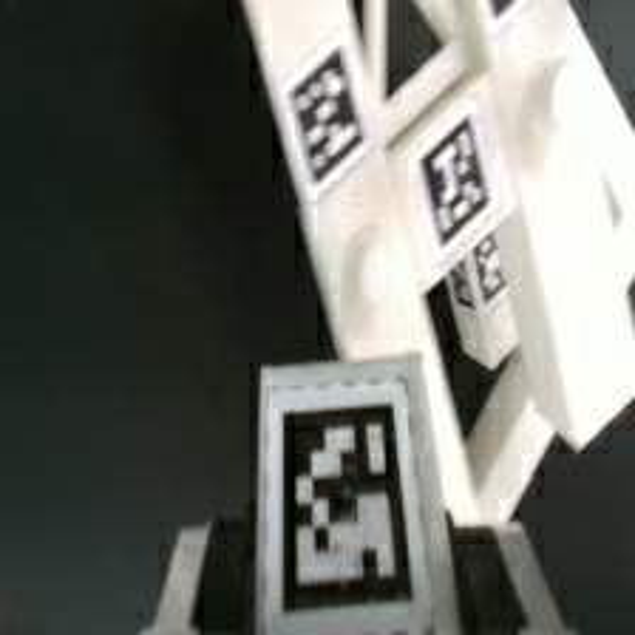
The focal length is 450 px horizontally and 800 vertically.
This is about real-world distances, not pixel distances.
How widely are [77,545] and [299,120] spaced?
8.25 inches

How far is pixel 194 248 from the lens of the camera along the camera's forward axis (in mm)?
254

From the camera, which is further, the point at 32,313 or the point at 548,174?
the point at 32,313

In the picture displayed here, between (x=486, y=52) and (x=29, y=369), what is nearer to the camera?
(x=486, y=52)

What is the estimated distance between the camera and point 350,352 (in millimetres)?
163

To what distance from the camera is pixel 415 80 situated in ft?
0.54

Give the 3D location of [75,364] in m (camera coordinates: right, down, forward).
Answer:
(-0.139, 0.016, 0.254)

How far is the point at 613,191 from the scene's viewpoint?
24.7 centimetres

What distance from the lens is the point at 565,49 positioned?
160mm

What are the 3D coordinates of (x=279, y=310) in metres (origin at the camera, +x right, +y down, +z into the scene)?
(-0.025, -0.001, 0.262)

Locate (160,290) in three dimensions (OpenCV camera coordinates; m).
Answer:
(-0.092, -0.007, 0.254)

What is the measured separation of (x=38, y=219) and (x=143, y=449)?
0.296ft

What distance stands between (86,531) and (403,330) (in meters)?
0.21

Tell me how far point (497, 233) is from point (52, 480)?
251 mm

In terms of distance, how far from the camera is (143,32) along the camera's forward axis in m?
0.24

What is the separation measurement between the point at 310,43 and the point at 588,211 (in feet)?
0.35

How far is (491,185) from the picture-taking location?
0.535 feet

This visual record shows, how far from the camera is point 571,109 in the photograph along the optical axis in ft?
0.49

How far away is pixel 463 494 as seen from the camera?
0.16 m

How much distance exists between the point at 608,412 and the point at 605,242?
38mm

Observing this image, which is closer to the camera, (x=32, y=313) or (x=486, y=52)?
(x=486, y=52)
